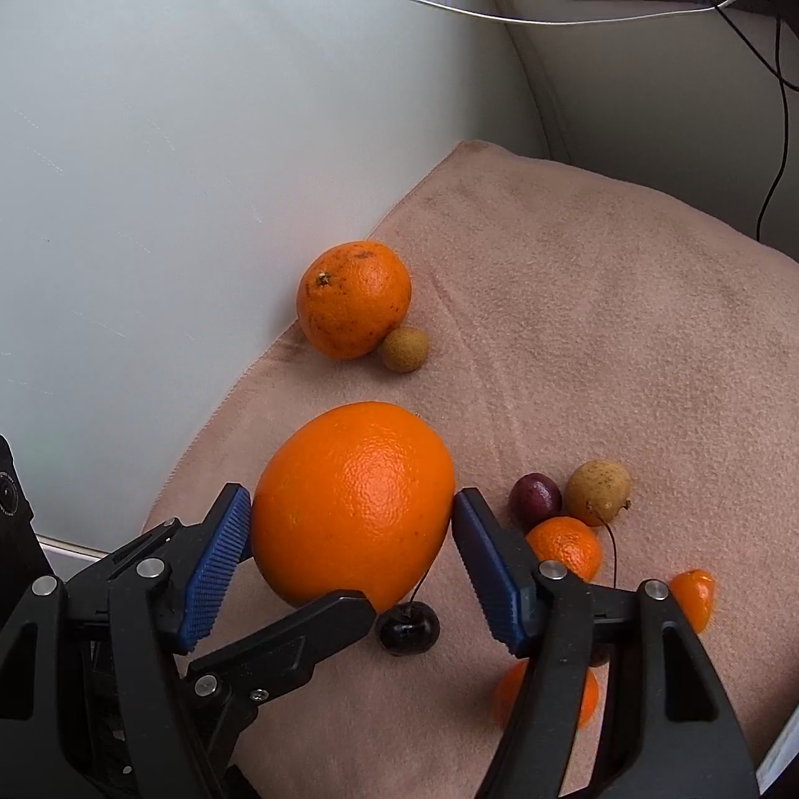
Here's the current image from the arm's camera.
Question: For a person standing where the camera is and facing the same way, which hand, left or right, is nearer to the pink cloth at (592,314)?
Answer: right

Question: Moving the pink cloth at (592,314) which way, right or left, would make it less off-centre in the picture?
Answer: left

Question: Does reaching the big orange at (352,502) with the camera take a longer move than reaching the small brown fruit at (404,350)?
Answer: no

